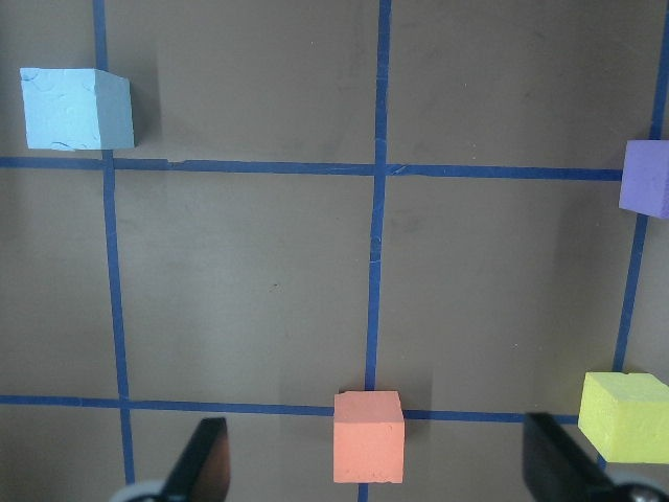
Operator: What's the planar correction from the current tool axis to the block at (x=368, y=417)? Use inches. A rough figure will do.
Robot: Right by 1 in, down by 4 in.
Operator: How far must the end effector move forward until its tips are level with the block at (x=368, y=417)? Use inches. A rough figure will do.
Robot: 10 in.
